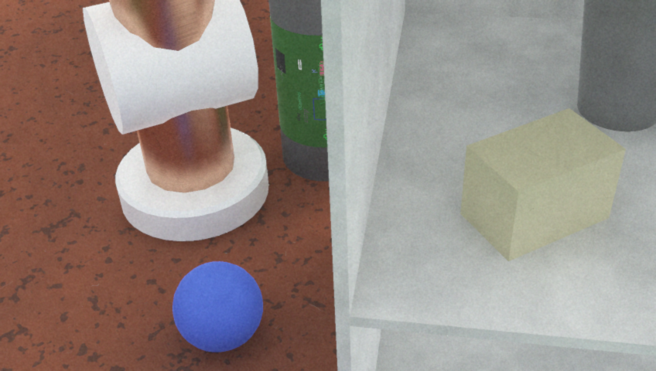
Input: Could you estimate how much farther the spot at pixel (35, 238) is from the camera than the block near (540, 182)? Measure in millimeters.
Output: 334
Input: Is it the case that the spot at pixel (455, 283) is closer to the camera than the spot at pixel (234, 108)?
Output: Yes
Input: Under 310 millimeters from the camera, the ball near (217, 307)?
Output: No
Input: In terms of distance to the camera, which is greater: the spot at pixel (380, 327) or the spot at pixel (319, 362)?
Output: spot at pixel (319, 362)
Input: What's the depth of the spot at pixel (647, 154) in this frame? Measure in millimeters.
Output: 477
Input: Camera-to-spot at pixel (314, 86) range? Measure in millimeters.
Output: 703
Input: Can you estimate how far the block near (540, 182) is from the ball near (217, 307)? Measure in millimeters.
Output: 272
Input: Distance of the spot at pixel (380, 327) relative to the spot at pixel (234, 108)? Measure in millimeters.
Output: 519
